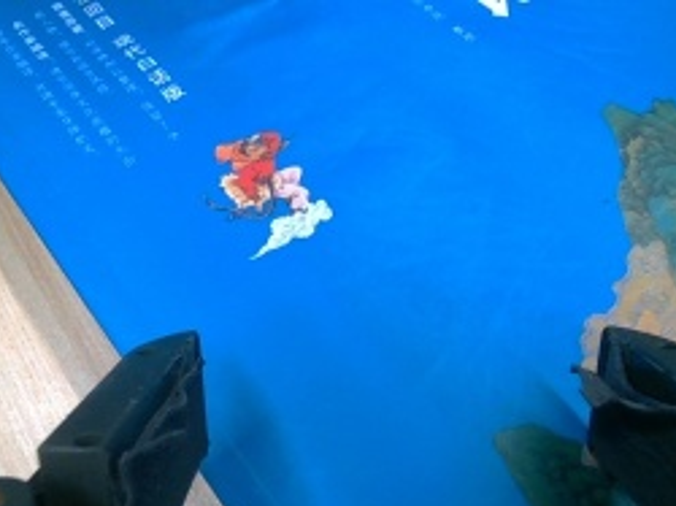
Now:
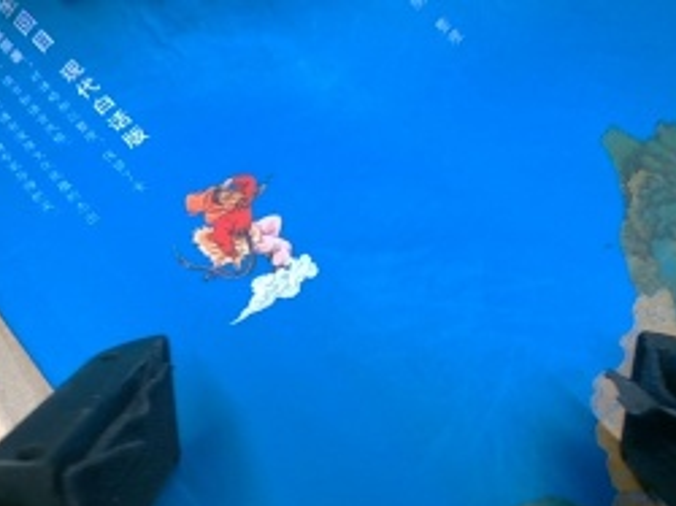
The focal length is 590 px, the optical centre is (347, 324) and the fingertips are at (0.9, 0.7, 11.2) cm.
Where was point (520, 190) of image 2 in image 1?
[518, 148]
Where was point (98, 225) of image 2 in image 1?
[134, 167]
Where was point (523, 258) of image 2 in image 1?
[517, 212]
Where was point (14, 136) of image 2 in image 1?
[62, 86]
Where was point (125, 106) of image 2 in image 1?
[166, 66]
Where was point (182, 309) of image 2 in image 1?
[207, 247]
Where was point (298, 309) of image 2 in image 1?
[313, 247]
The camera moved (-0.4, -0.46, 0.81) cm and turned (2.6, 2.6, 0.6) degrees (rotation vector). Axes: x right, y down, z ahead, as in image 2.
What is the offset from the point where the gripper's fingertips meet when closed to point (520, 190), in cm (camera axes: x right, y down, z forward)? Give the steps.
In image 1: (518, 148)
Lens distortion: small
Corrected for the turn = (518, 148) rotated by (-2.6, -2.6, -0.6) degrees = (486, 177)
Disparity in x = 486 - 520 = -34 px
Pixels from centre = 486 - 347 = 139 px
Depth = (focal length · move right - pixels from centre · move ahead) / disparity = (590 · (-0.4) - 139 · 0.81) / (-34) = (-236 - 112.59) / (-34) = -348.59 / (-34) = 10.3 cm
Right of the camera = (x - centre x) · depth / focal length = (520 - 347) · 10.3 / 590 = 3.0 cm
Down from the camera = (y - centre y) · depth / focal length = (190 - 324) · 10.3 / 590 = -2.3 cm
From the fingertips = (right, down, depth) - fingertips = (3.0, -2.3, 10.3) - (0.9, 0.7, 11.2) = (2.1, -3.0, -0.9) cm
Would the fingertips close on that exact spot? no
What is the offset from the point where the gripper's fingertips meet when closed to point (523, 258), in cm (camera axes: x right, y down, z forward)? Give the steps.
In image 1: (517, 212)
Lens distortion: small
Corrected for the turn = (517, 212) rotated by (-2.6, -2.6, -0.6) degrees = (486, 239)
Disparity in x = 486 - 523 = -37 px
Pixels from centre = 486 - 347 = 139 px
Depth = (focal length · move right - pixels from centre · move ahead) / disparity = (590 · (-0.4) - 139 · 0.81) / (-37) = (-236 - 112.59) / (-37) = -348.59 / (-37) = 9.4 cm
Right of the camera = (x - centre x) · depth / focal length = (523 - 347) · 9.4 / 590 = 2.8 cm
Down from the camera = (y - centre y) · depth / focal length = (258 - 324) · 9.4 / 590 = -1.1 cm
From the fingertips = (right, down, depth) - fingertips = (2.8, -1.1, 9.4) - (0.9, 0.7, 11.2) = (1.9, -1.8, -1.8) cm
Would the fingertips close on that exact spot? no
